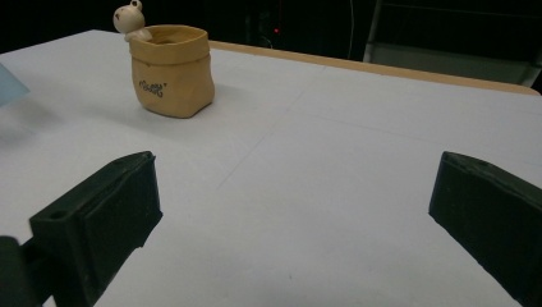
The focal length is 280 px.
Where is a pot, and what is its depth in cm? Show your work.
Position in the image: (171, 70)
Endpoints: (132, 76), (210, 67)
Size in the image = √((210 - 132)² + (76 - 67)²) = 79 px
Actual size ≈ 8.0 cm
Distance from the camera = focal length × actual size / size in the image = 280 × 8.0 / 79 = 28.4 cm
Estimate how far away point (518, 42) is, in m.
1.26
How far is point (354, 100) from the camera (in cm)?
32.2
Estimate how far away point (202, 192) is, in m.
0.20
